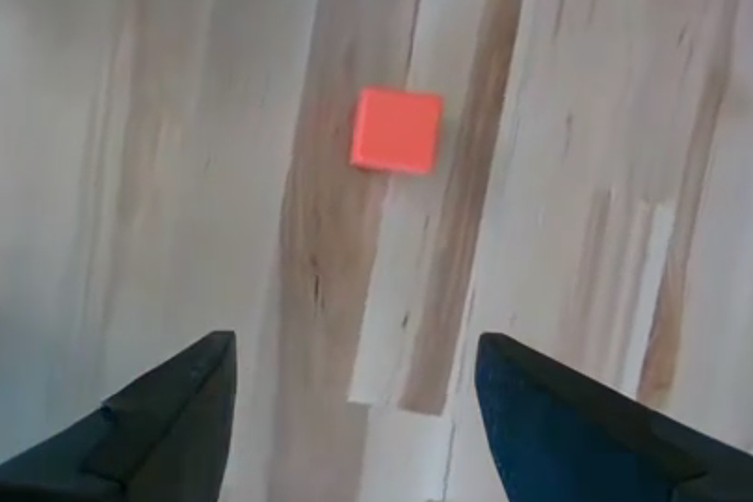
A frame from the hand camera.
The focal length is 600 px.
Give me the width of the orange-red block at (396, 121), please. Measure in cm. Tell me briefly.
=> The orange-red block at (396, 121) is roughly 3.2 cm across.
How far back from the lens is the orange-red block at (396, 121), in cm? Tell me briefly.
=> The orange-red block at (396, 121) appears at a camera distance of 23.6 cm.
